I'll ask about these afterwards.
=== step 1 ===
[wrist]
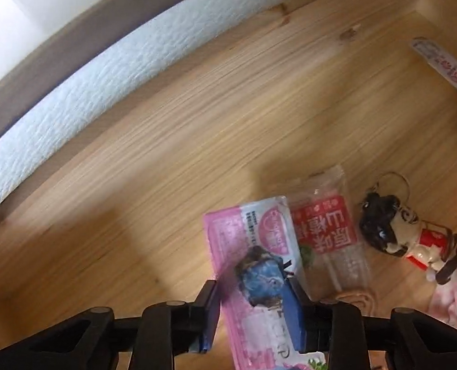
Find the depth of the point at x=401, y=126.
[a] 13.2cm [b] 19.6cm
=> b
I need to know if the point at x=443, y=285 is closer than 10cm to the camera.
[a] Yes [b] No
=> b
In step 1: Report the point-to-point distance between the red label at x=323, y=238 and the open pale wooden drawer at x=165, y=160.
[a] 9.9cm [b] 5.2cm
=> a
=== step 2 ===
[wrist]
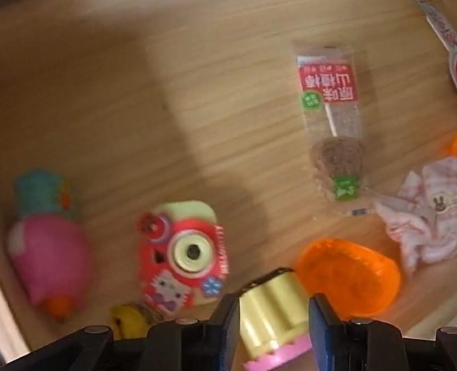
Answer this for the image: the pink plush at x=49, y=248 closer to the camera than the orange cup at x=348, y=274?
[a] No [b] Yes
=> b
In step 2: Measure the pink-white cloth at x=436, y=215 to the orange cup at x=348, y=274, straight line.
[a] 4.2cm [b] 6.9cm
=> b
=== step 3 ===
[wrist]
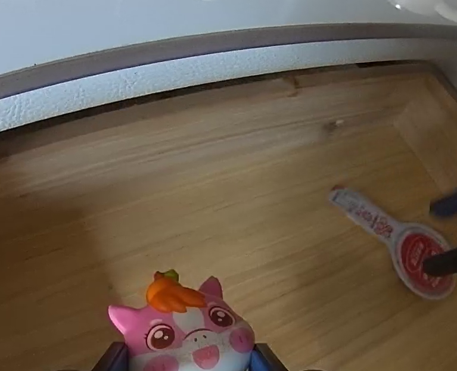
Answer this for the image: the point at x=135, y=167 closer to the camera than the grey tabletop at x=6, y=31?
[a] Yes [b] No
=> b
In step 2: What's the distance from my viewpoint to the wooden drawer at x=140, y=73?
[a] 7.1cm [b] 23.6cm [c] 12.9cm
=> b
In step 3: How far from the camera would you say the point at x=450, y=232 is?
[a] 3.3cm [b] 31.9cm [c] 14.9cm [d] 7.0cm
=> b
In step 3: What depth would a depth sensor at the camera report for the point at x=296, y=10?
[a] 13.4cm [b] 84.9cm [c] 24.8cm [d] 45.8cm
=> a
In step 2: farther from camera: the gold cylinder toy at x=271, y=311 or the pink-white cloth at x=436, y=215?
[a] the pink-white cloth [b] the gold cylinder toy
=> a
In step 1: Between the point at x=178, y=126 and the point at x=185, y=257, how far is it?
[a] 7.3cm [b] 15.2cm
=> a
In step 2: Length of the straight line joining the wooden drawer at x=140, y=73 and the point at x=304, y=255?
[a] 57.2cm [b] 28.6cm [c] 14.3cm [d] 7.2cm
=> c
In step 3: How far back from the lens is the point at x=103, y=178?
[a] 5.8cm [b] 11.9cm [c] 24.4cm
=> c
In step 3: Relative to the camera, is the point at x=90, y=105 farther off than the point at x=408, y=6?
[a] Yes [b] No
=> b
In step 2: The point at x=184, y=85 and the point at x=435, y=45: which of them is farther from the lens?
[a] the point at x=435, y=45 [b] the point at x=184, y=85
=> a
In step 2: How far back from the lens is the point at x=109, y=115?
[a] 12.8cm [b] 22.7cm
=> b
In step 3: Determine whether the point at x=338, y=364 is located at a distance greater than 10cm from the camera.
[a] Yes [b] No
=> a
